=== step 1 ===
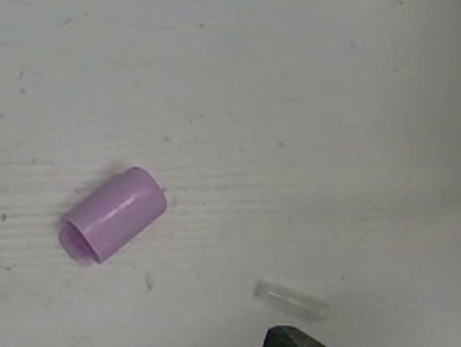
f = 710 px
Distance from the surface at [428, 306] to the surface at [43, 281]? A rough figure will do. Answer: Looks like 20 cm.
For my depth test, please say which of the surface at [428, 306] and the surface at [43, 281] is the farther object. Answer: The surface at [428, 306].
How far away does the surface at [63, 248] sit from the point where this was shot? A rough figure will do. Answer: 29 cm from the camera.
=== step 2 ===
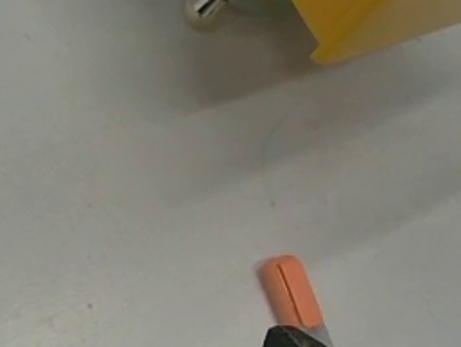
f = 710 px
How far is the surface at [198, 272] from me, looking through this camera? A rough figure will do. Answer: 41 cm.
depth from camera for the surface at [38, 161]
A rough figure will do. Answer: The camera is 39 cm from the surface at [38, 161].
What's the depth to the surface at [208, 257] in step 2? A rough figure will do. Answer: Depth: 42 cm.
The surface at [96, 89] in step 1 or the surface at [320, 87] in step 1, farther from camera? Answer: Probably the surface at [320, 87] in step 1.
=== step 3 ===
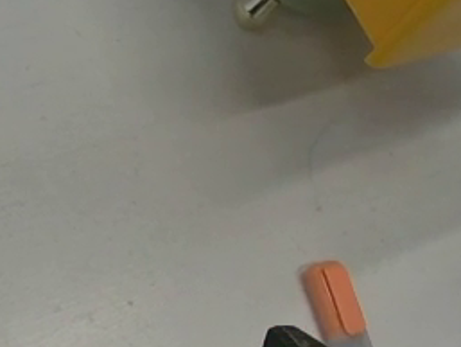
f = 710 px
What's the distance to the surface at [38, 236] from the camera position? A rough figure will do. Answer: It's about 36 cm away.
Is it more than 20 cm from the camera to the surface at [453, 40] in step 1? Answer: Yep
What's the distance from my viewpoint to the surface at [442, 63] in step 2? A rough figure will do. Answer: I'd say 59 cm.
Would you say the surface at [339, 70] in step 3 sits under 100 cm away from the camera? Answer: Yep
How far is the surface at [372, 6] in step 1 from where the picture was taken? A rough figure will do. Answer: Close to 38 cm.
